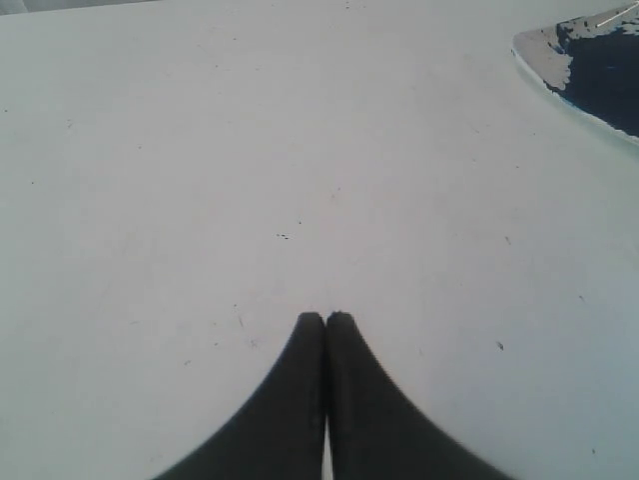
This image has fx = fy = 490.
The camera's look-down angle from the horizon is 47 degrees.
